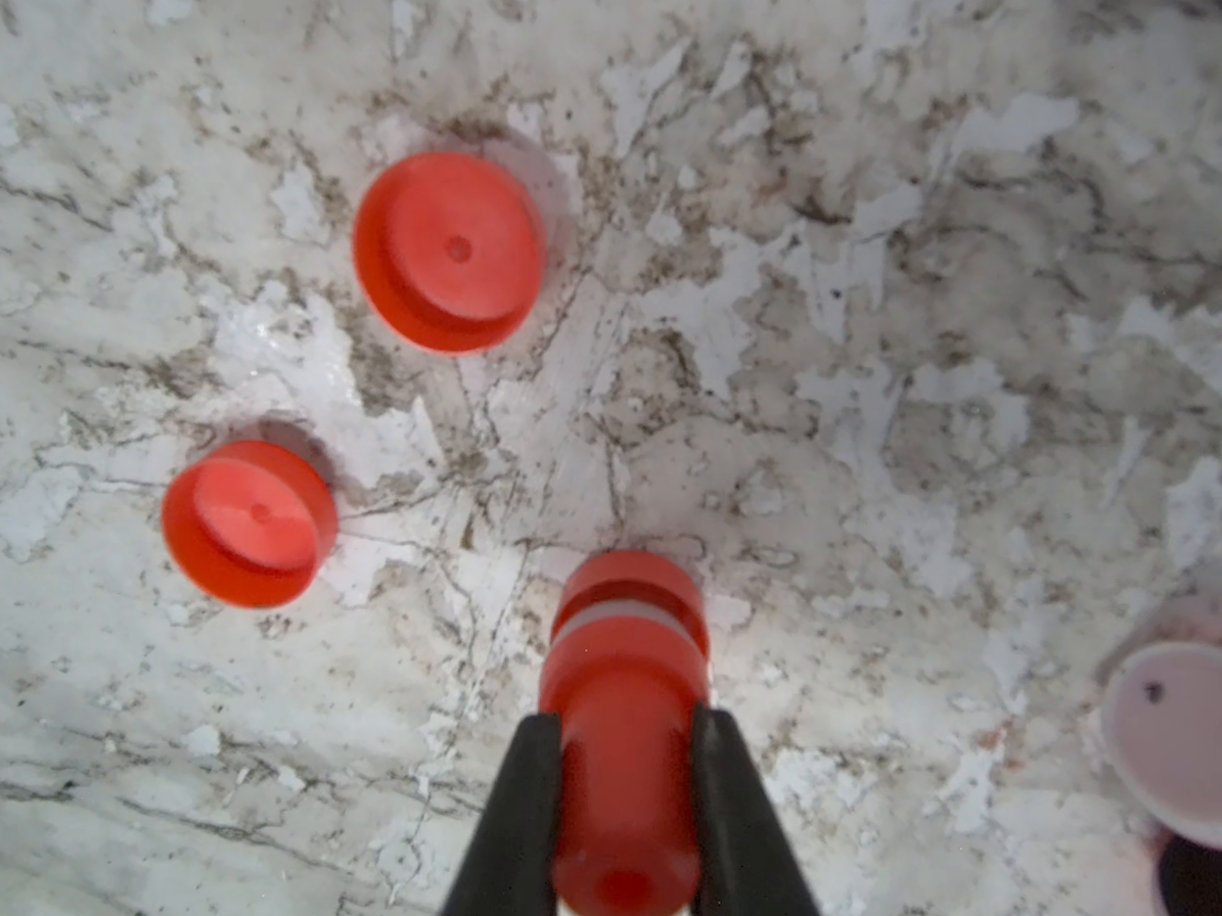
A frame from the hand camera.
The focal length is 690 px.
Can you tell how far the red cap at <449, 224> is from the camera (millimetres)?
99 mm
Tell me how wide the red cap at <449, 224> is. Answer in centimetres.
3 cm
